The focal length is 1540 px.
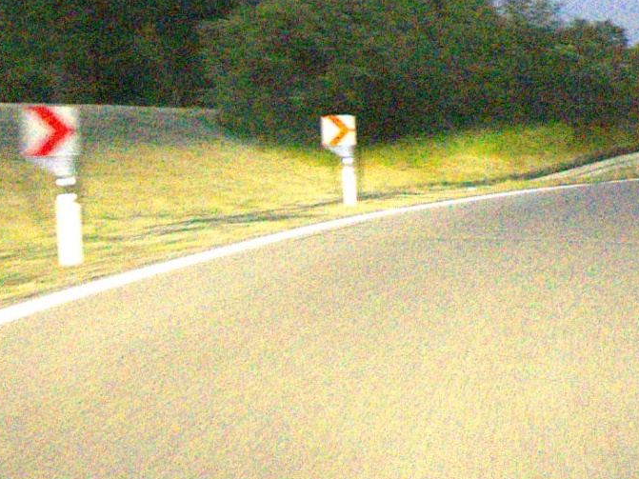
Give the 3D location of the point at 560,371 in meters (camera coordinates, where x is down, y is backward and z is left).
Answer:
(0.81, -9.89, -1.55)

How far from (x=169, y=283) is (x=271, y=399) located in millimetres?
6379

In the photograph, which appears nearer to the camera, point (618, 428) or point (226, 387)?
point (618, 428)

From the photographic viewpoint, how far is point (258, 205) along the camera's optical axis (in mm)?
29740

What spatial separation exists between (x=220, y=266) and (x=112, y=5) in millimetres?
23589

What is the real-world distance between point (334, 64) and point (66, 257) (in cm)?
1985

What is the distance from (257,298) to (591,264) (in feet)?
16.6

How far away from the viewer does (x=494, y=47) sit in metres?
54.6

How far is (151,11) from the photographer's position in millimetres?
41965

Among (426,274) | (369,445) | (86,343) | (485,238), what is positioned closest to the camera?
(369,445)

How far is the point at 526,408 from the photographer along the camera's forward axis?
8574 millimetres

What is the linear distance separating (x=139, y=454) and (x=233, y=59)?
29751mm

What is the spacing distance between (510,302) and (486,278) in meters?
2.17

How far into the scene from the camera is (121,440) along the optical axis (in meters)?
7.75

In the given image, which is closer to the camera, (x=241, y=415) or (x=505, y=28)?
(x=241, y=415)

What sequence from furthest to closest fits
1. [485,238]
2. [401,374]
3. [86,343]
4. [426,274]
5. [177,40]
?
[177,40] > [485,238] > [426,274] > [86,343] > [401,374]

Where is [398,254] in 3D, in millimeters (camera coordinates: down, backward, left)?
(171, -18607, -951)

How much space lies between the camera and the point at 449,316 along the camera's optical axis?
1260 centimetres

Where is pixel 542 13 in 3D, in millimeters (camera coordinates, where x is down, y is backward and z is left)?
(-9115, -64475, -9453)

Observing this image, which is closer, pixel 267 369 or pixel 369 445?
pixel 369 445

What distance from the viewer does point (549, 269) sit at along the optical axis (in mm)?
16667

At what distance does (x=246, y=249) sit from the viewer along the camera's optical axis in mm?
19100

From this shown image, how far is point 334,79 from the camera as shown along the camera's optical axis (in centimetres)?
3641
